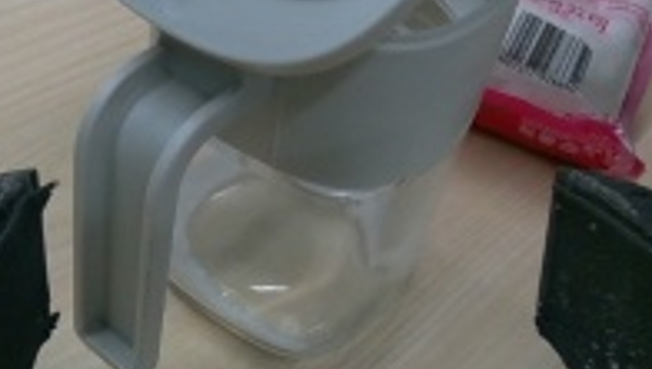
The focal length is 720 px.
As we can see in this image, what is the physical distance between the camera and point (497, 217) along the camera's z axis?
259mm

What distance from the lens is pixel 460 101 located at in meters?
0.155

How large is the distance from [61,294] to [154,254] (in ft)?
0.265

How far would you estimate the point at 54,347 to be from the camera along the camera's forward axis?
18.8cm

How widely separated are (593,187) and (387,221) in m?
0.118

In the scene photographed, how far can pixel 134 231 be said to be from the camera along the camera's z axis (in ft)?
0.440

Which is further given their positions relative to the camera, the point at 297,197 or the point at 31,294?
the point at 297,197

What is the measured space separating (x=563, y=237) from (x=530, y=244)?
0.520 feet

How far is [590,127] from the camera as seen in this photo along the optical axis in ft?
0.828

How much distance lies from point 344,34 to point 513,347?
0.137 m

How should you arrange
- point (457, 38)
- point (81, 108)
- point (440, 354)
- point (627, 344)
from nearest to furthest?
point (627, 344) → point (457, 38) → point (440, 354) → point (81, 108)

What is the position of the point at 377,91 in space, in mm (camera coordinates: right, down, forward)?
(9, -17, 135)

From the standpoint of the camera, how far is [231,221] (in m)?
0.233

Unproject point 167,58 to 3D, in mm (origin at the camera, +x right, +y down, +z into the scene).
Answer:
(-30, -24, 135)

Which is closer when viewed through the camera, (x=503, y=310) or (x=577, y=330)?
(x=577, y=330)

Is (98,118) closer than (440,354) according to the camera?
Yes

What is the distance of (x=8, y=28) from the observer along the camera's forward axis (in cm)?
29.1

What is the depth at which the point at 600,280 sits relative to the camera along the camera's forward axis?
3.58 inches

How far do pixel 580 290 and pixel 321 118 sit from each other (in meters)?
0.060

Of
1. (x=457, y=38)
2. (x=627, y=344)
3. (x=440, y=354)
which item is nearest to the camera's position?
(x=627, y=344)

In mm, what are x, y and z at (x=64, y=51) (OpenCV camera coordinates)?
(-107, -55, 284)

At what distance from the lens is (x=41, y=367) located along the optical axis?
0.598ft
